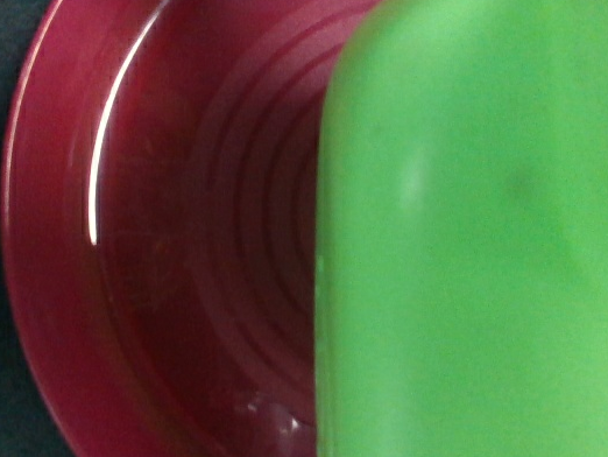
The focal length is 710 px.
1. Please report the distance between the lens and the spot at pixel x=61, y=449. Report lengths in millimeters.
172 mm or so.
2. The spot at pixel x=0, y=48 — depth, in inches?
6.8 in, roughly.
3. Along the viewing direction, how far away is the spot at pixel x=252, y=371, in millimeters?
Roughly 169 mm from the viewpoint.
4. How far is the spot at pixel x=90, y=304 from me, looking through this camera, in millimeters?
164 mm, roughly.
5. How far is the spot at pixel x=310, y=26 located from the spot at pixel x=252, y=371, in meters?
About 0.084 m.
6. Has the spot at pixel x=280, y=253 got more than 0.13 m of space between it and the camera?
yes
